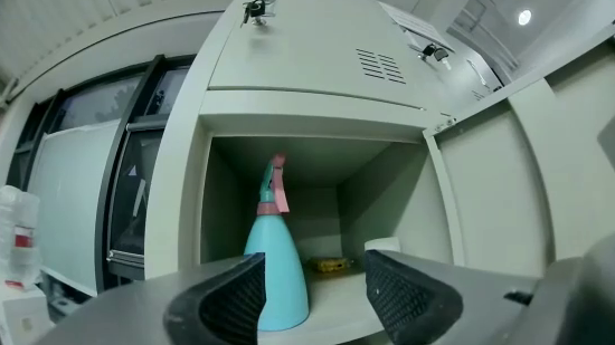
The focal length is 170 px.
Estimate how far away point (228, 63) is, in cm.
15.4
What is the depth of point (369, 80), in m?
0.187
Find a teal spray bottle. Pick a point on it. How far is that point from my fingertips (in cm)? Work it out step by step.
Where the fingertips would meet: at (327, 250), depth ~ 11.0 cm
Teal spray bottle: at (276, 272), depth ~ 17.1 cm
Forward = object depth - fingertip depth = 17.1 - 11.0 = 6.1 cm
Right of the fingertips ~ -5.2 cm
Down from the fingertips ~ 6.0 cm
Distance = sqrt(forward**2 + right**2 + down**2) = sqrt(6.1**2 + (-5.2)**2 + 6.0**2) = 10.0 cm
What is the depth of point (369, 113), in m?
0.168
